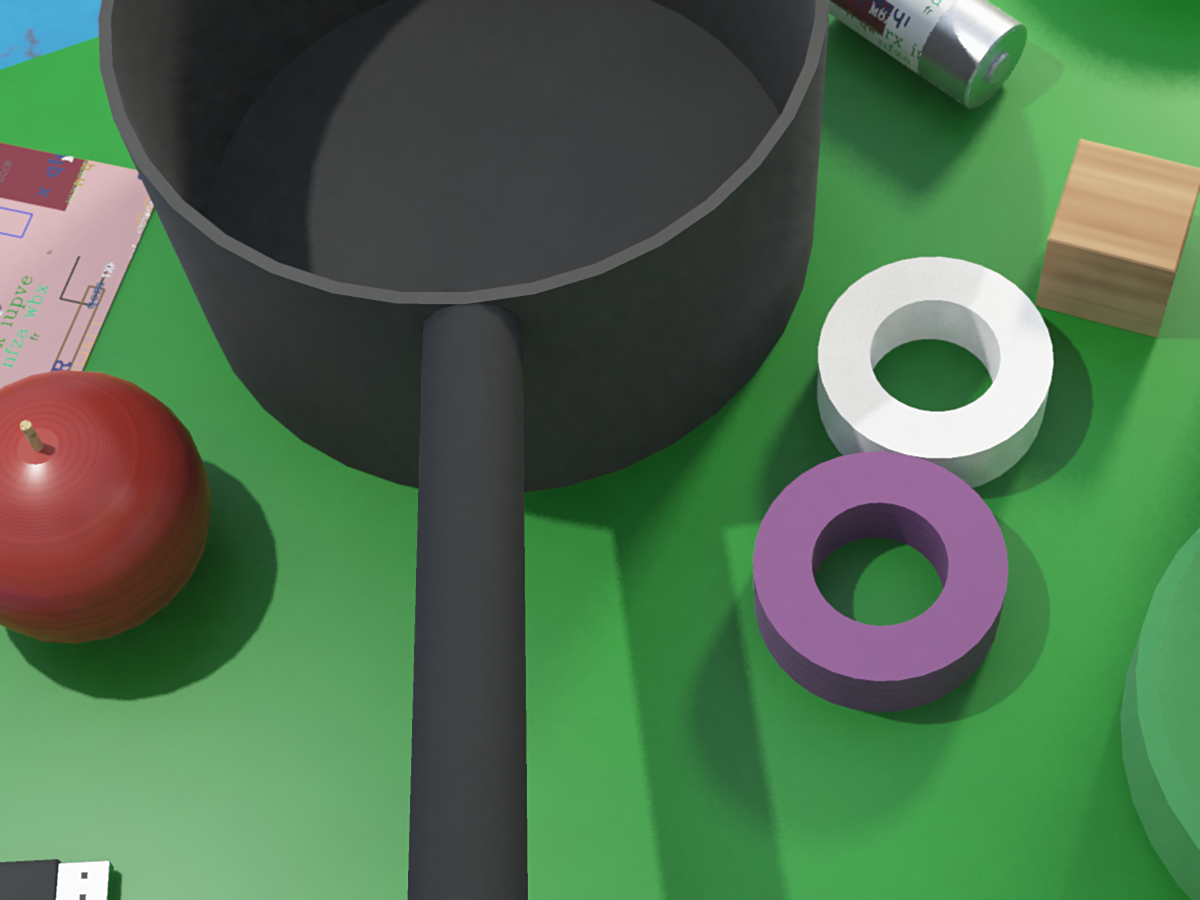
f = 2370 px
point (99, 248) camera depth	64 centimeters
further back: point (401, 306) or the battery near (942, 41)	The battery near (942, 41)
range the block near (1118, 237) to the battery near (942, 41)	8 centimeters
